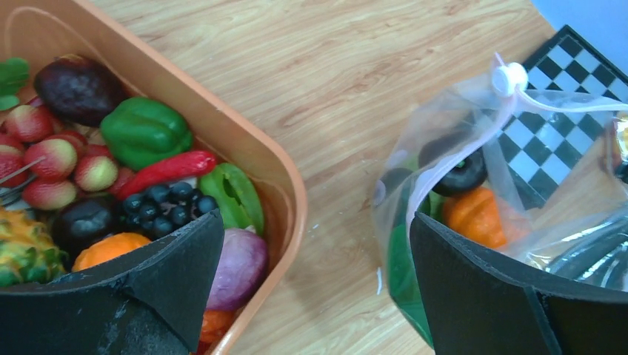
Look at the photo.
Operator: If the image were wrongly displayed as its mirror image, which way would one look from the pineapple near (31, 257) to find the green pepper near (144, 129), left or right?
Robot: left
Operator: Which way in the image should the green pepper near (144, 129) be dragged so it ends up nearer the pineapple near (31, 257), left or right?
Robot: left
Operator: Where should a text box go to avoid covering the red pepper near (192, 163), left or right?
Robot: right
Operator: A scan reads the image's pixels row by row starting from the bottom. Which does it reach first, the green pepper near (144, 129) or the pineapple near (31, 257)?
Robot: the pineapple
